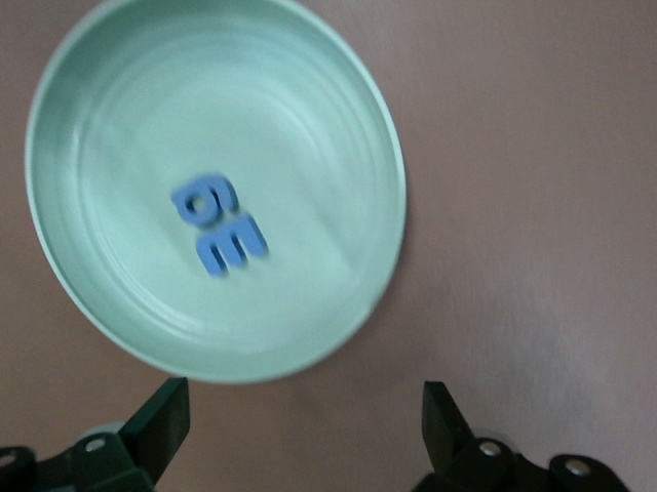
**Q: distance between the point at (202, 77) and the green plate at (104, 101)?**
~0.056 m

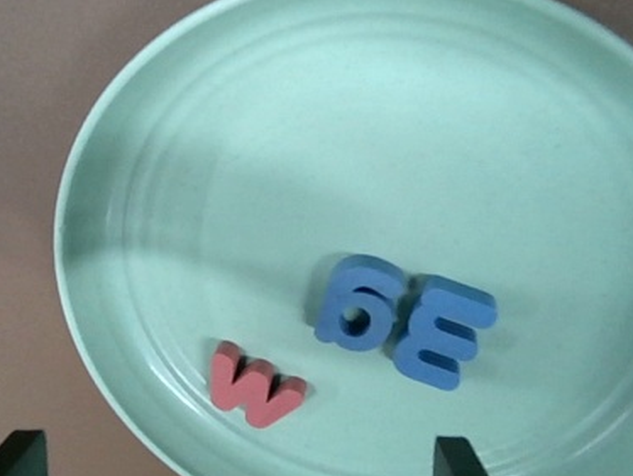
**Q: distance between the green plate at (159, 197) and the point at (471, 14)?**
~0.110 m

